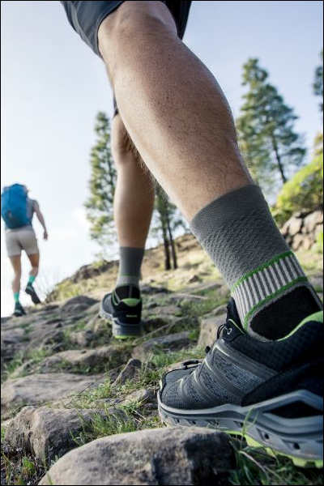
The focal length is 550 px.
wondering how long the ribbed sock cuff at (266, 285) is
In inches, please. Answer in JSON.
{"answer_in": 3.3}
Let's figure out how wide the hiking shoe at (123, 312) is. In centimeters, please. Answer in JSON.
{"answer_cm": 10.1}
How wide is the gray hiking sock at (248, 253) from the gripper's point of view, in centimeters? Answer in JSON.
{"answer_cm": 8.0}
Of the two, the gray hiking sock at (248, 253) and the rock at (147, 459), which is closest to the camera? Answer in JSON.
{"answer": "rock"}
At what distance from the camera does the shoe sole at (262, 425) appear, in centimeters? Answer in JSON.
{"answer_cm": 57.6}
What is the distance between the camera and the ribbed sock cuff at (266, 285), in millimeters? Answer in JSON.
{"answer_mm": 610}
